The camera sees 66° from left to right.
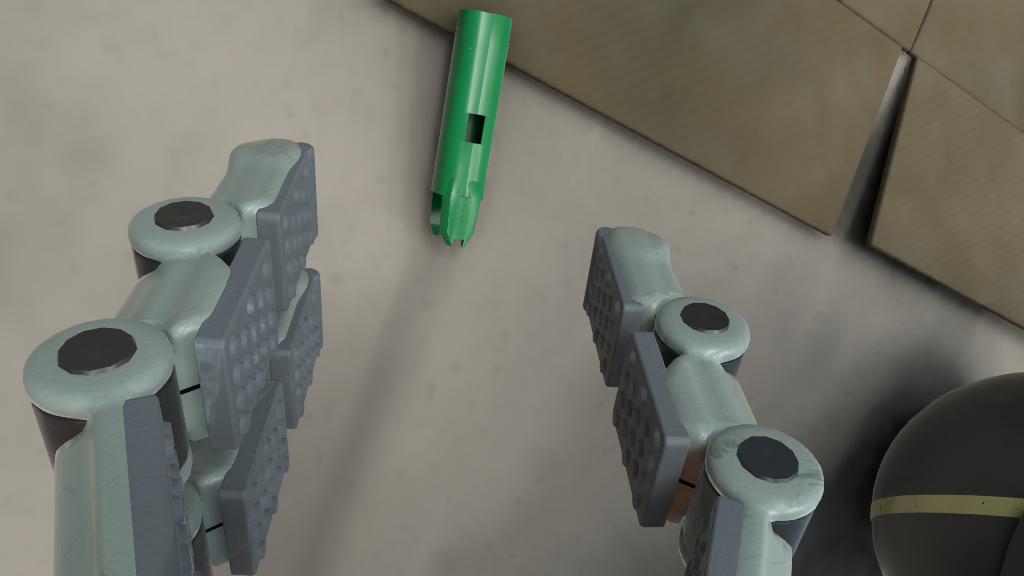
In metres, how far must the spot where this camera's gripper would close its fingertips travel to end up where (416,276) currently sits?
0.225

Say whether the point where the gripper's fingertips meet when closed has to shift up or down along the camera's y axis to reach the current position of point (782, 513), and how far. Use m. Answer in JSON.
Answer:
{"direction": "down", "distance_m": 0.028}

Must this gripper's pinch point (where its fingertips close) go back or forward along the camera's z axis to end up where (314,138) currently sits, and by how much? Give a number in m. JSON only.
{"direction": "forward", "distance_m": 0.195}

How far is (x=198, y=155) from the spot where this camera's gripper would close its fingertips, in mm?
221

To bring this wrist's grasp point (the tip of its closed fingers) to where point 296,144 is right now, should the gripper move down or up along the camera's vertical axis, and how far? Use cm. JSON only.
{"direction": "up", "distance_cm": 2.3}

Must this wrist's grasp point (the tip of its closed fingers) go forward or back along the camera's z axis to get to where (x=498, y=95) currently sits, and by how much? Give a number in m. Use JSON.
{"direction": "forward", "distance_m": 0.192}

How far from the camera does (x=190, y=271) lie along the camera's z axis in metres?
0.103

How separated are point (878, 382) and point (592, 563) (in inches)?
8.37

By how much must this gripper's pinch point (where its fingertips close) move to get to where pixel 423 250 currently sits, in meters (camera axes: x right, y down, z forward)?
(-0.031, -0.016, 0.221)

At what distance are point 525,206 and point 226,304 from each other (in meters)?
0.291

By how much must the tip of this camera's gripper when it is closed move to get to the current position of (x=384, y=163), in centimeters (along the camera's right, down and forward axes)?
(-4.7, -5.4, 20.8)

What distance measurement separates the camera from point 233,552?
112mm

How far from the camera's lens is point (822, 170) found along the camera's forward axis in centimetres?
43.4

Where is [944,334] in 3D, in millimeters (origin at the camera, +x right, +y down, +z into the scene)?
(276, 30, 505)

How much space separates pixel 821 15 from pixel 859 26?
0.090ft

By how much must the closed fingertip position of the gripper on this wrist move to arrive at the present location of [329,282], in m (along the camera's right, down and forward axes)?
(-0.071, -0.001, 0.208)

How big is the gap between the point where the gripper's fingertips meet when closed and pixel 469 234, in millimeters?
201

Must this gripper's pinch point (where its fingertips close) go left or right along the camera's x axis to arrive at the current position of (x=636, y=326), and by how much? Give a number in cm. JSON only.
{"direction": "right", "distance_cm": 3.1}

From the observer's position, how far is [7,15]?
29.2cm

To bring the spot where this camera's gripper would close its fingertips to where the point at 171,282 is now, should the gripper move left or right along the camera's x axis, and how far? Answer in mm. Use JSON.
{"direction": "left", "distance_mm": 33}
